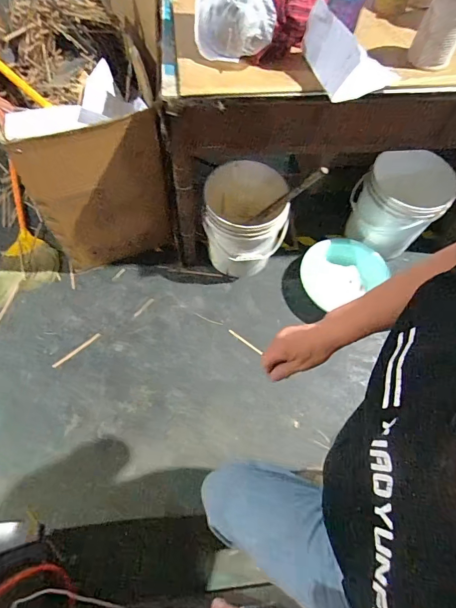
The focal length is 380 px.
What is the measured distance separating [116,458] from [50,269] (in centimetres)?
79.8

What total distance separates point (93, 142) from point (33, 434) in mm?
1018

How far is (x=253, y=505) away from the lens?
0.68 metres

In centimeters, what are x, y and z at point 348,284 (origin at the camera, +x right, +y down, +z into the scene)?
(51.8, -9.1, 168.0)

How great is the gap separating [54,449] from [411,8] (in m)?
1.92

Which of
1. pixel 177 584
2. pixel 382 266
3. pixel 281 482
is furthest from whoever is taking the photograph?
pixel 382 266

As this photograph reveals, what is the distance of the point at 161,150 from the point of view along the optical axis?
1.14 m

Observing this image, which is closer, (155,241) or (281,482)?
(281,482)

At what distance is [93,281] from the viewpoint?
1.59m

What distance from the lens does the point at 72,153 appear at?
42.36 inches

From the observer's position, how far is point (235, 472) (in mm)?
790

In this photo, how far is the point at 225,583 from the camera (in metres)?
1.17

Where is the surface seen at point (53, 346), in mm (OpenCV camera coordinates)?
(-675, 160, 1460)

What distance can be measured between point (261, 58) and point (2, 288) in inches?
50.98

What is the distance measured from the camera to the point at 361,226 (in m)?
1.67

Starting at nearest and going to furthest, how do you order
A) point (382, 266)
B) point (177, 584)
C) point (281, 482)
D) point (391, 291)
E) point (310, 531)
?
point (391, 291) → point (310, 531) → point (281, 482) → point (177, 584) → point (382, 266)

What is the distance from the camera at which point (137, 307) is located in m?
1.54

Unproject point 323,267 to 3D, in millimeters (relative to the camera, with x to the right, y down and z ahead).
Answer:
(416, -166, 1689)

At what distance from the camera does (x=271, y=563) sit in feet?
1.96

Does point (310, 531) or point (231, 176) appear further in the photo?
point (231, 176)

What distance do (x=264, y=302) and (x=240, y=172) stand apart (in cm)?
57.2

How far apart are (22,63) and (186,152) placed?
67.1 cm

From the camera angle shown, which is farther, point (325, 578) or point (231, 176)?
point (231, 176)
